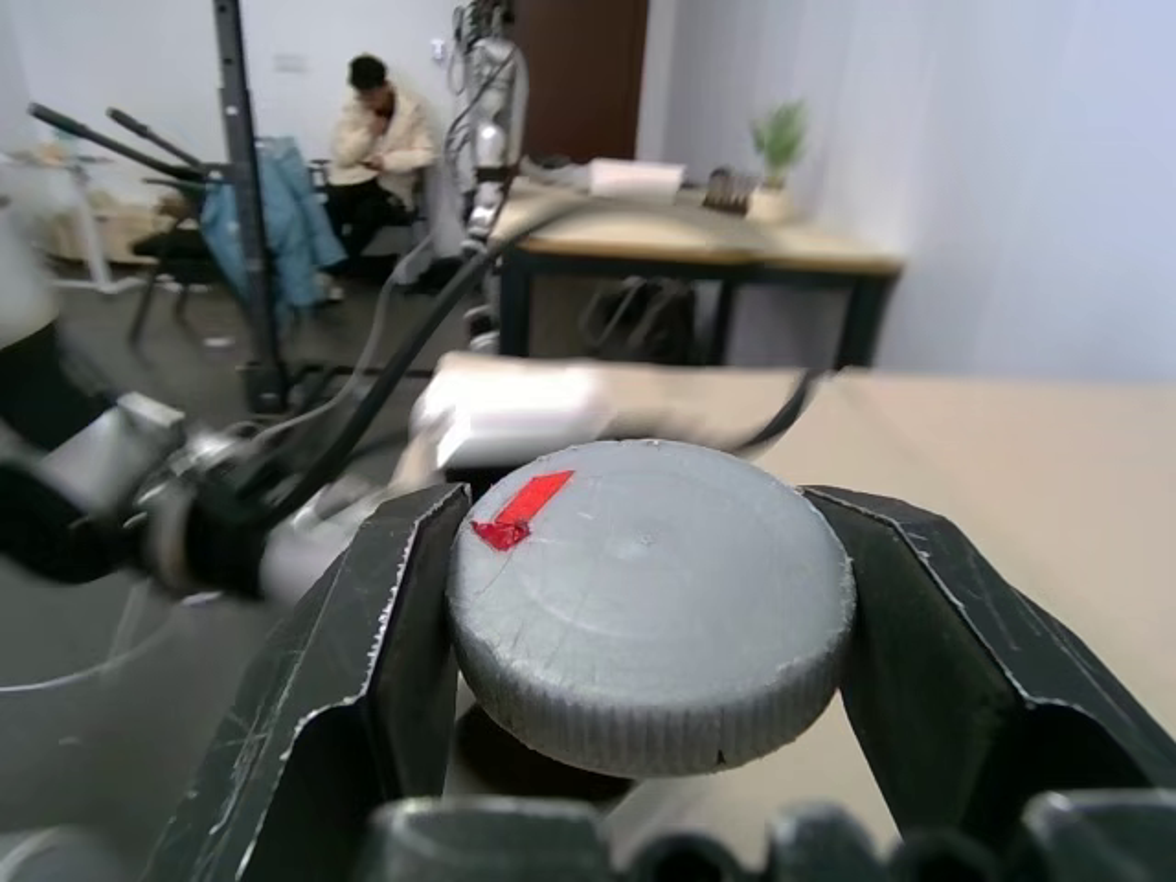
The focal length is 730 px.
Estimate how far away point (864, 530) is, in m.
0.09
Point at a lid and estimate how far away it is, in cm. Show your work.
Pixel: (653, 616)
Endpoints: (451, 610), (853, 610)
Size in pixels = 853 − 451 = 402 px
Actual size ≈ 4.4 cm
Distance = focal length × actual size / size in pixels = 730 × 4.4 / 402 = 8.0 cm
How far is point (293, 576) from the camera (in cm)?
28.3
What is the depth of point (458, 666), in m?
0.09
